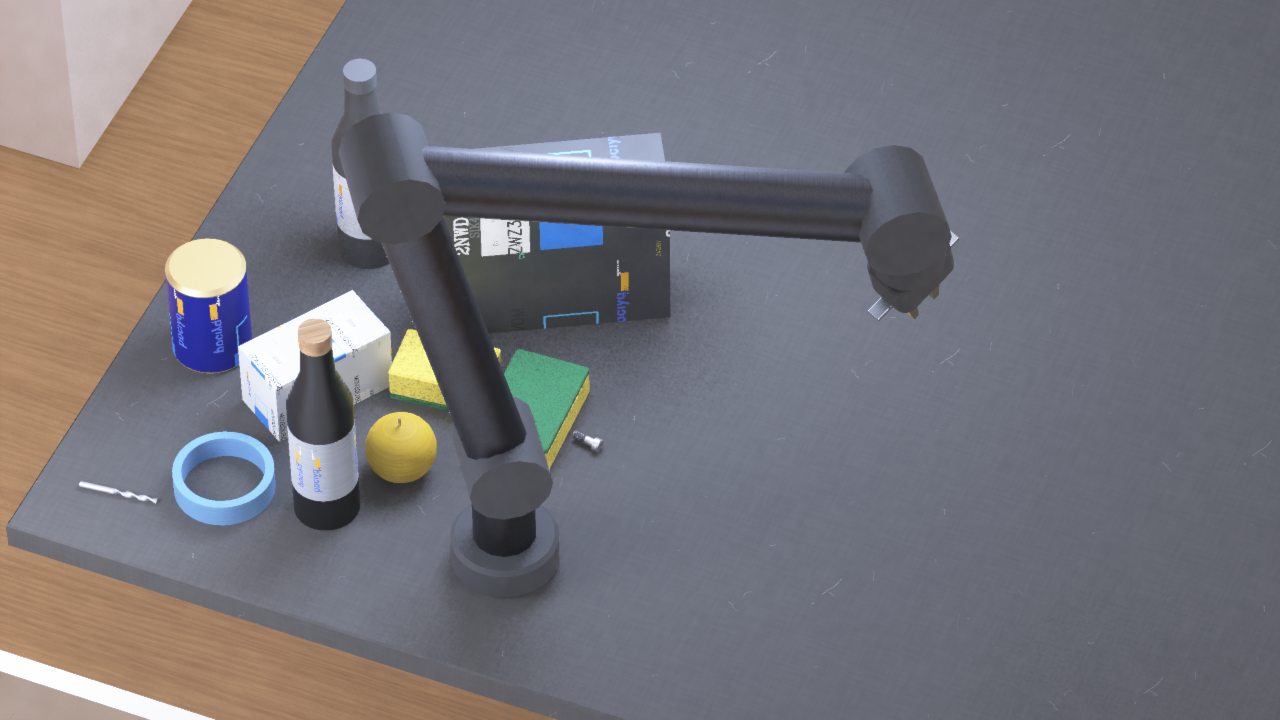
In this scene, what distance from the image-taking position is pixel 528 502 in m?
5.106

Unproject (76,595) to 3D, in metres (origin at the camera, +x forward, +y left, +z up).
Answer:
(6.138, 0.593, -0.248)

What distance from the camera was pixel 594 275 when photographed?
17.590ft

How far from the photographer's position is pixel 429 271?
4.883 m

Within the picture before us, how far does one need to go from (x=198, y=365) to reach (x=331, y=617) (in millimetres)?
322

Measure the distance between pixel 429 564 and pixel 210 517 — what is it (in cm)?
20.4

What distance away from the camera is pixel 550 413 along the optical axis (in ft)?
17.359

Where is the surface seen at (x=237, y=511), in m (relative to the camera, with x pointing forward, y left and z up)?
(5.235, 0.361, -0.136)

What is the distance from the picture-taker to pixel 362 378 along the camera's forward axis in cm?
532.5

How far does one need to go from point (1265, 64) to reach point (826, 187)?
0.931m

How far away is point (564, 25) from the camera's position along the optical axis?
5.682 metres

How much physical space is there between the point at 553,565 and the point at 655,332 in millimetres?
312

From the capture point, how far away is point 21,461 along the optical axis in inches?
246.73

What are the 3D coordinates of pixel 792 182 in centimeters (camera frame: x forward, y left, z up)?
(483.5, -12.6, 14.7)

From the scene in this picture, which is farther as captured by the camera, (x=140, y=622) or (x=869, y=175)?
(x=140, y=622)

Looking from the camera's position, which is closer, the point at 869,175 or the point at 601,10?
the point at 869,175

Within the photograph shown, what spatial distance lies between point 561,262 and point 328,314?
0.219m

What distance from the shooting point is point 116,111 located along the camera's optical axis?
6.621 m

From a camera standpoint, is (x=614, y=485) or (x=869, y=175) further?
(x=614, y=485)

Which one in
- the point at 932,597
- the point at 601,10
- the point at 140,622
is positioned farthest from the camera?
the point at 140,622

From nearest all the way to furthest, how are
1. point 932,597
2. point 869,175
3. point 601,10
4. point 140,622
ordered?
point 869,175 < point 932,597 < point 601,10 < point 140,622

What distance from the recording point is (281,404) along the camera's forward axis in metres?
5.279

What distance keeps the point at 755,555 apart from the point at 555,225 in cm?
36.0
